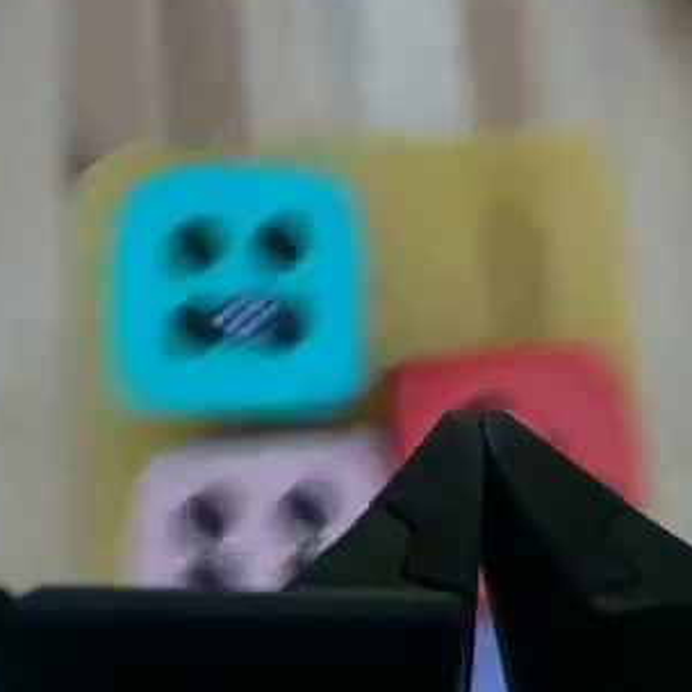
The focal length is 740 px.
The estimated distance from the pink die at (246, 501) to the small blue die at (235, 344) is 4.7 cm.
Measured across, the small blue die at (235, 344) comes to 7.8 cm.
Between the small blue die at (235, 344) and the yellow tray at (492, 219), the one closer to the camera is the small blue die.
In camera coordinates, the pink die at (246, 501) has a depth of 22.0 cm.
